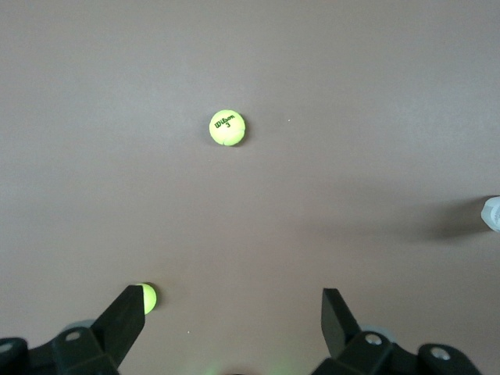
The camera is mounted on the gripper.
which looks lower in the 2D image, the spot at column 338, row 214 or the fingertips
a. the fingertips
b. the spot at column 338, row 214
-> a
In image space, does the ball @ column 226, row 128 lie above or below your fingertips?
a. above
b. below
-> a
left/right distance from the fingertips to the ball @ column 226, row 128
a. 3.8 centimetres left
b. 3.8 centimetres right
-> a
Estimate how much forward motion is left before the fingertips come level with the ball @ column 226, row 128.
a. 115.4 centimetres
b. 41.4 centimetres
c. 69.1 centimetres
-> b
